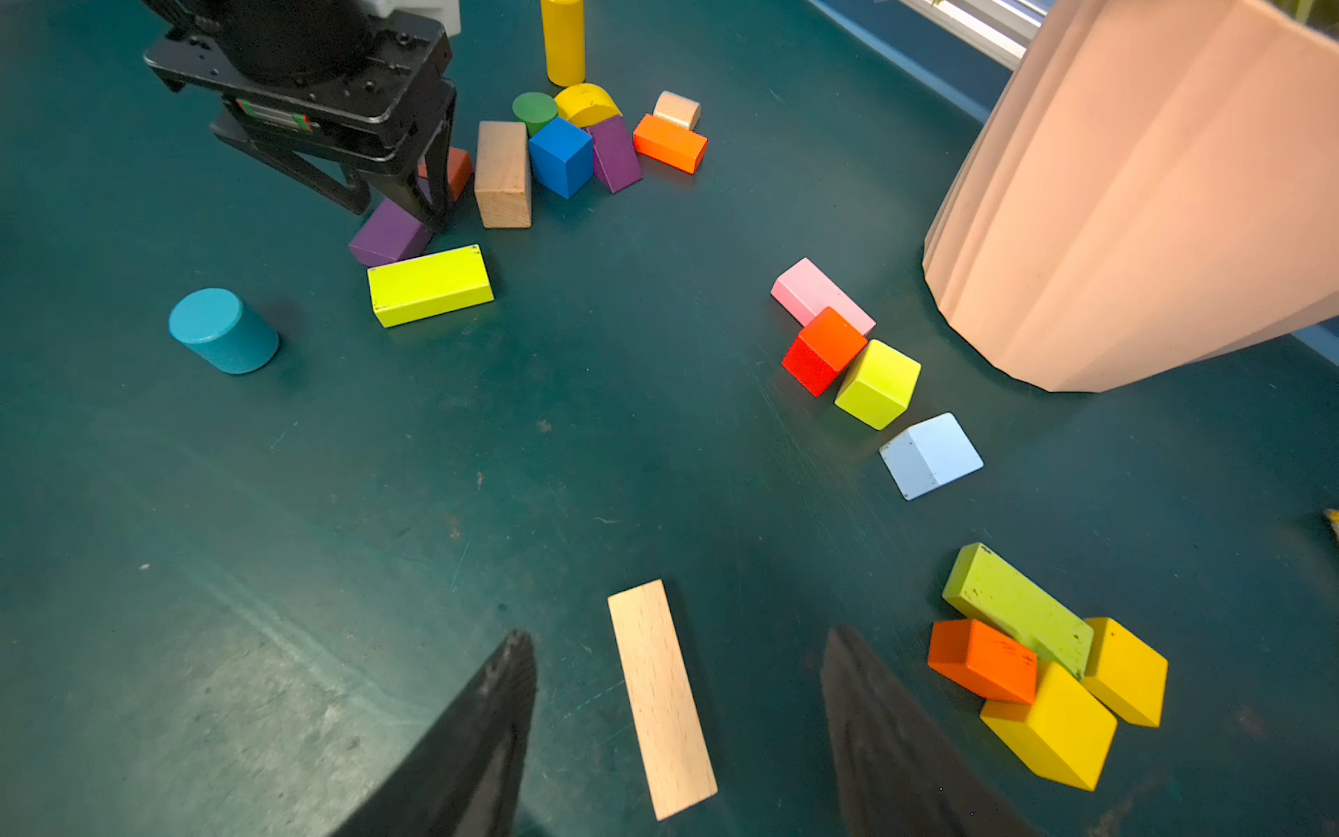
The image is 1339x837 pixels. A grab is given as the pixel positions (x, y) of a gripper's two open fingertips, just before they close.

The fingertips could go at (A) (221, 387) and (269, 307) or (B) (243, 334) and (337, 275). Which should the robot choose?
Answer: A

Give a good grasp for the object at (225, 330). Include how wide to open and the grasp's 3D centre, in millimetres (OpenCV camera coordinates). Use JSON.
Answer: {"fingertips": [[187, 380], [287, 310]], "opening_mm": 53, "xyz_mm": [-222, -24, 242]}

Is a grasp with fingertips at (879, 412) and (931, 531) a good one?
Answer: No

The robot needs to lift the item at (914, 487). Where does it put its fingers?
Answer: [[916, 413], [962, 505]]

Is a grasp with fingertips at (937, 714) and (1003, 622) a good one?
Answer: Yes

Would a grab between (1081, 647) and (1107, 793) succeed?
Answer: No

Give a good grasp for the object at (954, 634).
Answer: [[973, 738], [1019, 637]]

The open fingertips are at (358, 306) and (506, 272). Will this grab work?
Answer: Yes

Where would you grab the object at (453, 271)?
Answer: [[353, 315], [510, 271]]

